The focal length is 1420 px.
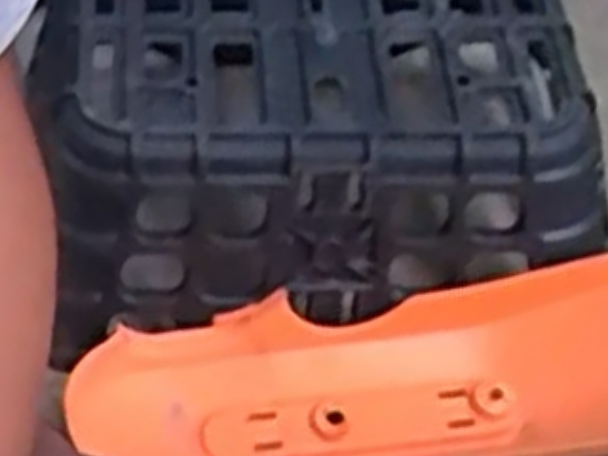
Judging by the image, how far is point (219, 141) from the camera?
65.0 centimetres

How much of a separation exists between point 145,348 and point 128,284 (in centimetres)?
3.4

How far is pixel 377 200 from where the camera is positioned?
66.8 cm

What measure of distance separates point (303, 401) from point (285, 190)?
0.329ft

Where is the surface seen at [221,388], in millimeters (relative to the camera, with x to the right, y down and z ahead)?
(-39, 76, 668)

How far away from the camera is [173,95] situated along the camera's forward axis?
2.207 feet

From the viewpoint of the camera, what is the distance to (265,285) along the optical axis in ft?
2.227

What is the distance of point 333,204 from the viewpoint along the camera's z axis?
0.663 meters

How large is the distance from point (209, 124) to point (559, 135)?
0.160 m

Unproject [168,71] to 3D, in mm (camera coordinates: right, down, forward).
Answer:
(-66, -75, 686)

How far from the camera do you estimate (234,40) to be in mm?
692

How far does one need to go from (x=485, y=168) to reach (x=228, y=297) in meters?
0.134

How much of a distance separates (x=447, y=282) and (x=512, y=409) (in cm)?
6.8

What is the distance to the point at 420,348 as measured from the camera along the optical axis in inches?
26.97

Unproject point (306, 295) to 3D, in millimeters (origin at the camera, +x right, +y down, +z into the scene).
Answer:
(1, 33, 683)

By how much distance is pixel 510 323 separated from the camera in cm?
68.0

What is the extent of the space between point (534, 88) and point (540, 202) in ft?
0.217

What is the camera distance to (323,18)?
715mm
